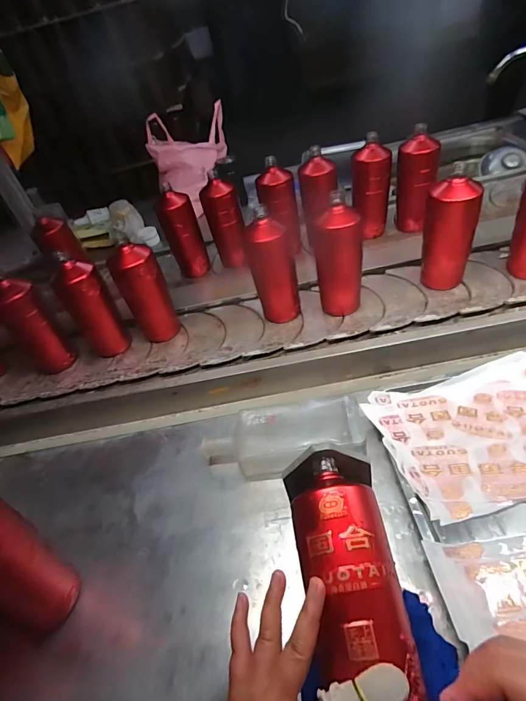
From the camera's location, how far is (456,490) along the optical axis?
1.531 ft

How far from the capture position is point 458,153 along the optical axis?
1.325 meters

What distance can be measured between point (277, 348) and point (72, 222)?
112.0 centimetres

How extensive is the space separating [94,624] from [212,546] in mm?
152

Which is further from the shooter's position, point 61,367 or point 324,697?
point 61,367

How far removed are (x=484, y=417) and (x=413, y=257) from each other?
1.272ft

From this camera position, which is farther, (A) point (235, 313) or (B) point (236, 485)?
(A) point (235, 313)

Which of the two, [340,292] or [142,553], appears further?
[340,292]

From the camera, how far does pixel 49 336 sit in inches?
29.45

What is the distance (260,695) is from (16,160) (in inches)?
52.52

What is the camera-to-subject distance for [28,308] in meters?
0.713

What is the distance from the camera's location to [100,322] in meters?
0.757

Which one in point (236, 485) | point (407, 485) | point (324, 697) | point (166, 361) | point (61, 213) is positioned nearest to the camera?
point (324, 697)

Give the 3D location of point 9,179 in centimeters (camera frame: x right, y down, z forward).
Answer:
(-70.9, -47.9, 107.9)

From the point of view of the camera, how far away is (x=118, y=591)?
0.461 metres

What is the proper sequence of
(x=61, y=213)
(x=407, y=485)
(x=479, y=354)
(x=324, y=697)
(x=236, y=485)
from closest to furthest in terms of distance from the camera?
(x=324, y=697) → (x=407, y=485) → (x=236, y=485) → (x=479, y=354) → (x=61, y=213)

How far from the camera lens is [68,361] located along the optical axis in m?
0.776

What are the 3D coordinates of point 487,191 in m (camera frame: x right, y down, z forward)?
(0.579, -0.411, 0.996)

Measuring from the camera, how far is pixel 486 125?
1.372m

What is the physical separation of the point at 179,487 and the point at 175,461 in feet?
0.153

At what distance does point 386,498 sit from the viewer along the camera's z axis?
0.480 metres

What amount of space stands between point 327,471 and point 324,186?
2.171 feet

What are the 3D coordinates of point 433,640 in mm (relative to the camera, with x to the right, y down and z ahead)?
(148, 252, 335)
